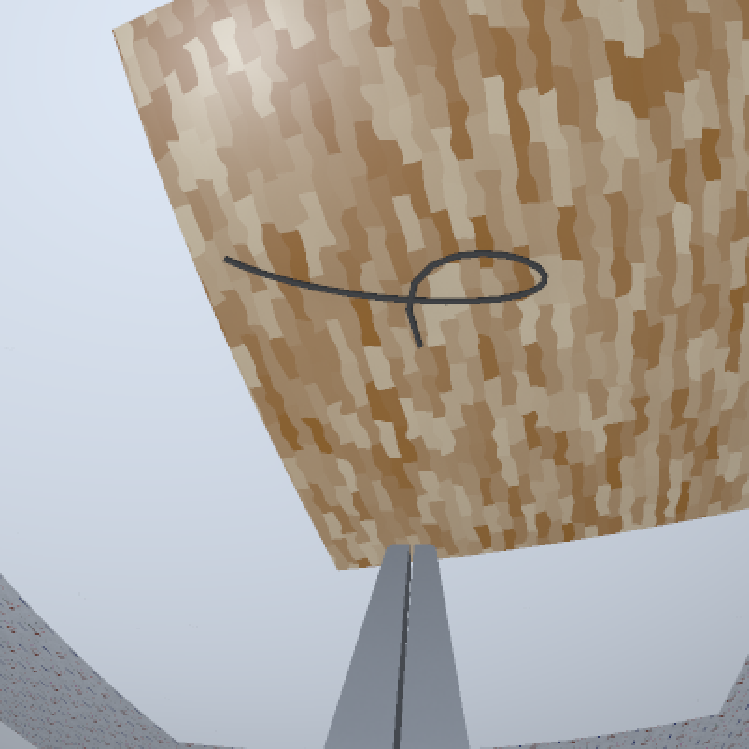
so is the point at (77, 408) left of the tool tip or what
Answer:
yep
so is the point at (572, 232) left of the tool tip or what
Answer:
nope
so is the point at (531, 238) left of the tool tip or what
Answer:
nope
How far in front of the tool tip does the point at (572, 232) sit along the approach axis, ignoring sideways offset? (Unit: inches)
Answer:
8.2 inches
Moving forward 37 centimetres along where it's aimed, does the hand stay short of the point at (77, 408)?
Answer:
nope
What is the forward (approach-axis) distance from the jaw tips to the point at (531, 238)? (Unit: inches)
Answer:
8.2 inches
